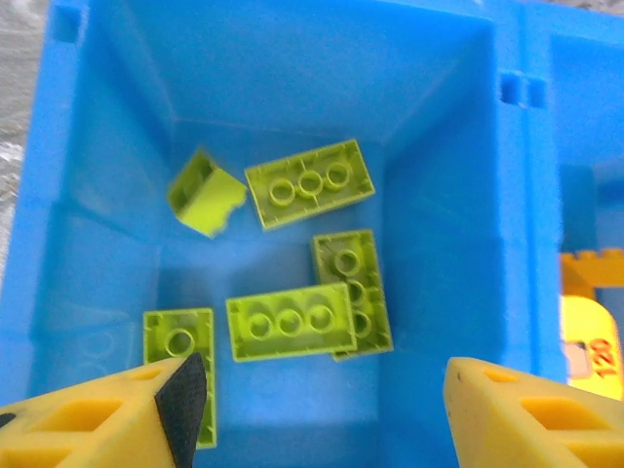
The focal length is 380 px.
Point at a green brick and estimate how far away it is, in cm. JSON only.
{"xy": [345, 255], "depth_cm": 20.3}
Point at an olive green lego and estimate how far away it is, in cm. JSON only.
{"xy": [205, 194], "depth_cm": 17.8}
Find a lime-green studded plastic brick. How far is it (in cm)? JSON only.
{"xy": [302, 185], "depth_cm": 20.4}
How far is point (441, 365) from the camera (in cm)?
15.6
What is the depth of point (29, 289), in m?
0.097
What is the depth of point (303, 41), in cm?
14.6
